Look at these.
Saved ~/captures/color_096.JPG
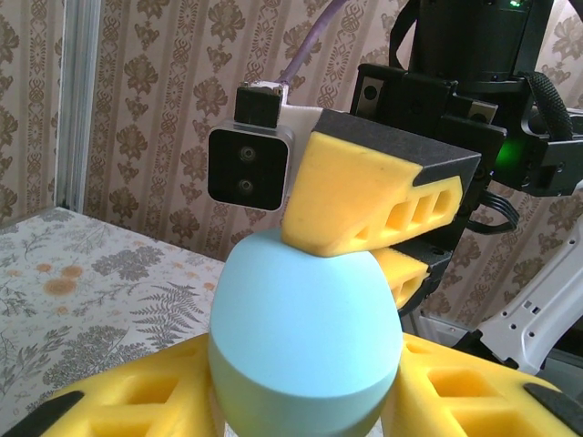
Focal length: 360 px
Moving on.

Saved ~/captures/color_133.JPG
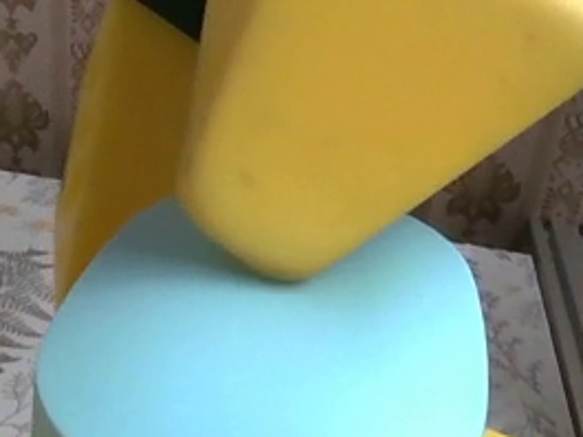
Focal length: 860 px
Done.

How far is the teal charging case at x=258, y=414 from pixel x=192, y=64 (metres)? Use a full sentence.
The 3D distance between the teal charging case at x=258, y=414 and pixel x=192, y=64 comes to 0.090 meters.

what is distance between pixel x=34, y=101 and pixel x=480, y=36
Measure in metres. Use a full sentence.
A string stretched from pixel x=34, y=101 to pixel x=480, y=36 would measure 0.741 meters.

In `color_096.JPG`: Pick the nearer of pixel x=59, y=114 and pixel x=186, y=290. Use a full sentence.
Depth-wise, of pixel x=59, y=114 and pixel x=186, y=290, the nearer is pixel x=186, y=290.

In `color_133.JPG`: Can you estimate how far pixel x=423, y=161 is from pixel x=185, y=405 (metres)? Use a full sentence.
Taking depth into account, pixel x=185, y=405 and pixel x=423, y=161 are 0.029 meters apart.

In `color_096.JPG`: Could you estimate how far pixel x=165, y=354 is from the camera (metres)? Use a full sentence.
The distance from the camera to pixel x=165, y=354 is 0.077 meters.

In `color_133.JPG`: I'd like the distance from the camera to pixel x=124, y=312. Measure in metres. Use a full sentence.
The picture puts pixel x=124, y=312 at a depth of 0.076 meters.

